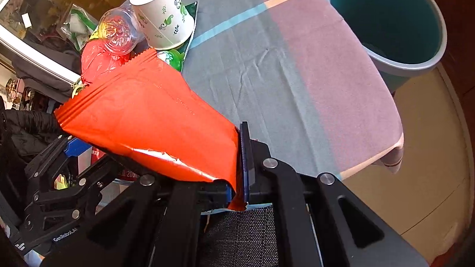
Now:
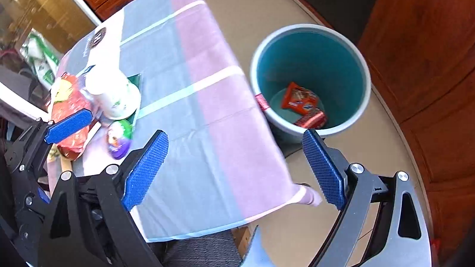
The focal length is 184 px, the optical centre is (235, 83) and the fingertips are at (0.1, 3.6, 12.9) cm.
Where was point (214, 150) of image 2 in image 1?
[298, 70]
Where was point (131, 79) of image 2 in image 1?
[185, 9]
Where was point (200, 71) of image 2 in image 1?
out of view
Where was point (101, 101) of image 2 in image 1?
[146, 18]
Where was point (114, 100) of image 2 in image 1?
[164, 15]
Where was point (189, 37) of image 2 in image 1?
out of view
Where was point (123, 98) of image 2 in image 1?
[175, 16]
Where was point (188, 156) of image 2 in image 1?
[260, 82]
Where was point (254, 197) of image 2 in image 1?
[355, 136]
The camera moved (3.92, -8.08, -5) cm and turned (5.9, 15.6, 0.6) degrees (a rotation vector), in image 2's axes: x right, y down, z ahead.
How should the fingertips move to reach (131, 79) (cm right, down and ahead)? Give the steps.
In image 1: (185, 9)
Lens distortion: too large to triangulate
Estimated depth ≈ 29.7 cm
Right of the camera ≈ -19.0 cm
Down from the camera ≈ -0.8 cm
Offset = (right, down, depth) − fingertips = (-19.0, -0.8, 29.7) − (0.1, 3.6, 12.9) = (-19.1, -4.4, 16.8) cm
Would the fingertips close on that exact spot? no
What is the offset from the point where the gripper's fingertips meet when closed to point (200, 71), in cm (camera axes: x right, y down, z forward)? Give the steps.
In image 1: out of view, so can't triangulate
Estimated depth ≈ 28.5 cm
Right of the camera ≈ -5.6 cm
Down from the camera ≈ -1.8 cm
Offset = (right, down, depth) − fingertips = (-5.6, -1.8, 28.5) − (0.1, 3.6, 12.9) = (-5.7, -5.4, 15.6) cm
Would the fingertips close on that exact spot? no
